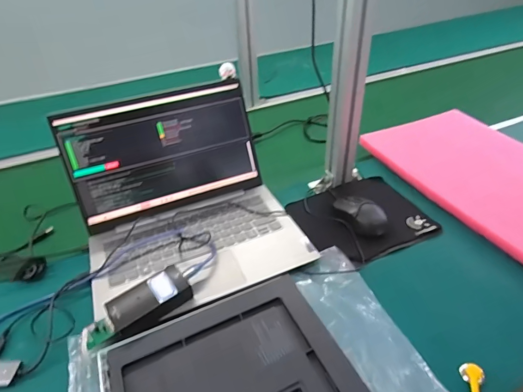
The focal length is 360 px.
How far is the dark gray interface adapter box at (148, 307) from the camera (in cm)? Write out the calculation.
Opposite edges: (111, 324), (187, 279)
Physical size ~ 11.5 cm
Apparent size = sqrt((187 - 111)**2 + (324 - 279)**2) = 88 px
Depth = focal length * physical size / apparent size = 360 * 11.5 / 88 = 47.0 cm
